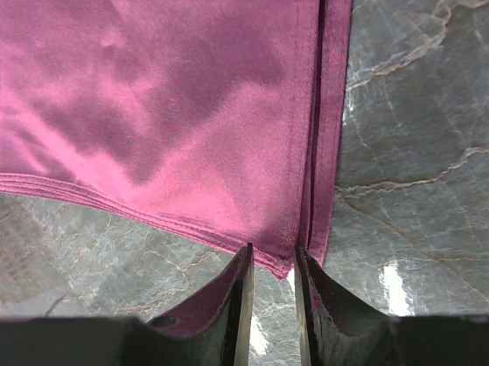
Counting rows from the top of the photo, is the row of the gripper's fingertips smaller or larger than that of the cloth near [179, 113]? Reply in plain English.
The row number is larger for the gripper's fingertips.
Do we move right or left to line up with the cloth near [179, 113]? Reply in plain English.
With the gripper as reference, the cloth sits to the left.
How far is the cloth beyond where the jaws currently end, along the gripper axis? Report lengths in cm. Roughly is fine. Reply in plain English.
The remaining forward travel before the fingers are even with the cloth is 4 cm.
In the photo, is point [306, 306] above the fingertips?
No.
